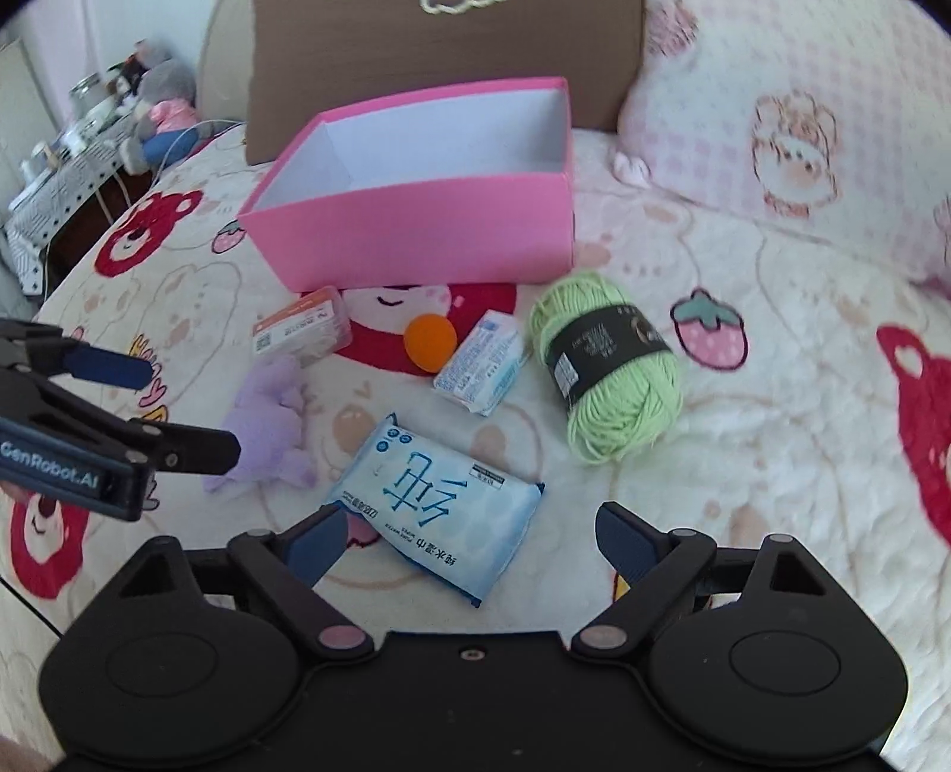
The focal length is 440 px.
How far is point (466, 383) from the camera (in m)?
0.302
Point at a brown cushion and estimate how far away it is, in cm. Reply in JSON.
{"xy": [446, 53], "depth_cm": 41.6}
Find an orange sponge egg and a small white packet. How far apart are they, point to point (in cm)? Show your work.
Orange sponge egg: at (428, 341), depth ≈ 32.1 cm
Small white packet: at (480, 364), depth ≈ 30.9 cm
Offset across the image ≈ 4.2 cm
Depth offset = 32.1 - 30.9 = 1.2 cm
Distance = √(offset across the image² + depth offset²) = √(4.2² + 1.2²) = 4.4 cm
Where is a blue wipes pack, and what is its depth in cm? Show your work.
Location: (433, 505)
Edge pixels: (363, 445), (517, 550)
Apparent span = √((517 - 363)² + (550 - 445)²) = 186 px
Actual span ≈ 11.8 cm
Depth = focal length · actual span / apparent span = 440 · 11.8 / 186 = 27.9 cm
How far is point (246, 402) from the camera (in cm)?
30.3
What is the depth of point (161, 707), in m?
0.035
